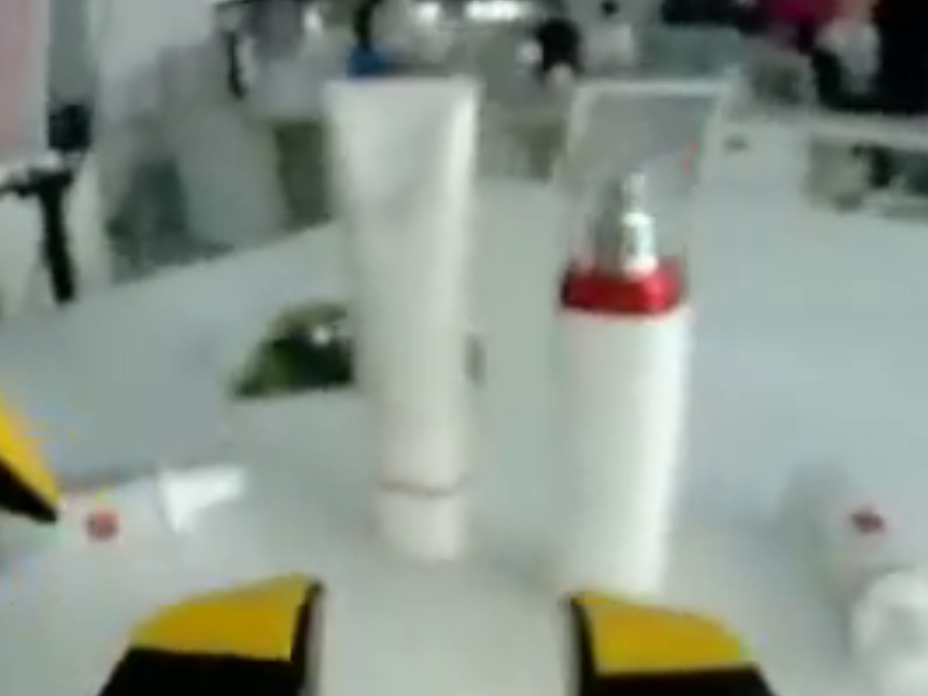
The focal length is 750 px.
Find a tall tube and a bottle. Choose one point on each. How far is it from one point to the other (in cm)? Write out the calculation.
Tall tube: pixel (397, 134), depth ≈ 26.0 cm
Bottle: pixel (625, 302), depth ≈ 21.5 cm
Difference in the image plane ≈ 9.0 cm
Depth difference = 26.0 − 21.5 = 4.5 cm
Distance = √(difference in the image plane² + depth difference²) = √(9.0² + 4.5²) = 10.1 cm
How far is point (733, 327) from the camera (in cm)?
52.1
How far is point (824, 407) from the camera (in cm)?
38.5
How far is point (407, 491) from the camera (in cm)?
28.5
